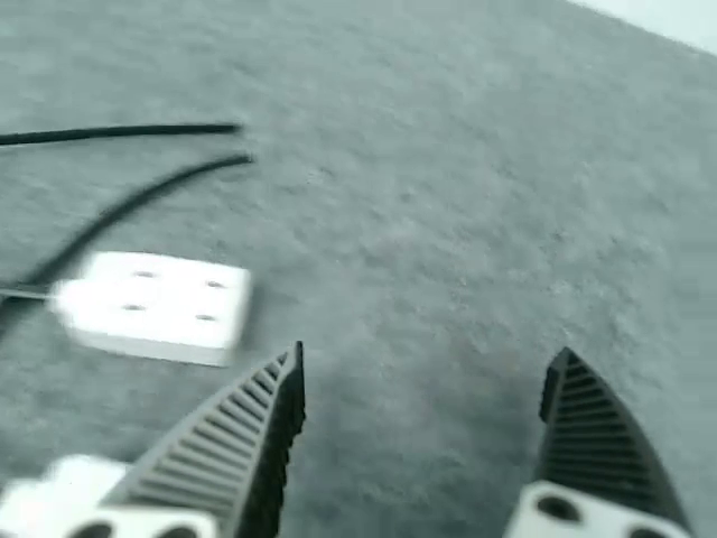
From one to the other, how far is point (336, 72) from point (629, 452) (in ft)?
0.757

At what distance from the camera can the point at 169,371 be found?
166mm

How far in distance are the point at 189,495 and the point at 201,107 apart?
0.196 meters

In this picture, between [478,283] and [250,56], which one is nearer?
[478,283]

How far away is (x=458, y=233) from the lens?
0.220 m

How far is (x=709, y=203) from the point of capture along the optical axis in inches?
10.44

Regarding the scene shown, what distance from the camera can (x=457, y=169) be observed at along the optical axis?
243 millimetres

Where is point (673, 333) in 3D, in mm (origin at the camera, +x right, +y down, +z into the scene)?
(133, 27, 212)

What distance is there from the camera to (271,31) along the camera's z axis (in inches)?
10.77

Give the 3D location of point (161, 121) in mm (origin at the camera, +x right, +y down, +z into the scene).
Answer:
(-86, -66, 225)

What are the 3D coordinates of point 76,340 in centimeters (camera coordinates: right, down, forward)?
(-9.2, 2.3, 16.7)

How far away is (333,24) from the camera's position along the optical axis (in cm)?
28.7

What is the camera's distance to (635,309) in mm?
216

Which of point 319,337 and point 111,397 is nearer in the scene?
point 111,397

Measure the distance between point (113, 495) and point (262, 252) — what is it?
126mm

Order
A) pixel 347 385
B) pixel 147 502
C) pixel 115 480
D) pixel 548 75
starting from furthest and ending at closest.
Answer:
pixel 548 75 → pixel 347 385 → pixel 115 480 → pixel 147 502

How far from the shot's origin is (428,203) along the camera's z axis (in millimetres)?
227

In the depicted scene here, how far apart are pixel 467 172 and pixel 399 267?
70 mm

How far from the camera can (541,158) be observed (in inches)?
10.21

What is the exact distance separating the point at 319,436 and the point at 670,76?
0.329 metres

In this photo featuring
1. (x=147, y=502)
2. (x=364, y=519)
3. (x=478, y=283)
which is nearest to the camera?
(x=147, y=502)

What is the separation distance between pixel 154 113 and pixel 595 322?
210 millimetres

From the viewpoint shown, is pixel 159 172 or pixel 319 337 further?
pixel 159 172
